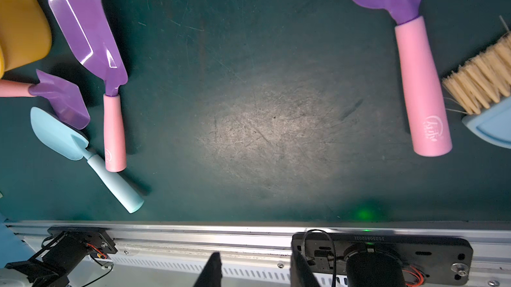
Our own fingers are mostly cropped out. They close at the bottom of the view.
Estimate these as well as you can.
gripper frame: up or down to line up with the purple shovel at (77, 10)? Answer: Up.
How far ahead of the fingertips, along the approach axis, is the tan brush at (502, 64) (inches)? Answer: 4.1 in.
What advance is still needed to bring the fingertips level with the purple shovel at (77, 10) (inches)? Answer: 7.4 in.
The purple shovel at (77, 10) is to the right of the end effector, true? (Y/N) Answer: N.
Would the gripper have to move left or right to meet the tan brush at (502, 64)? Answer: Right.
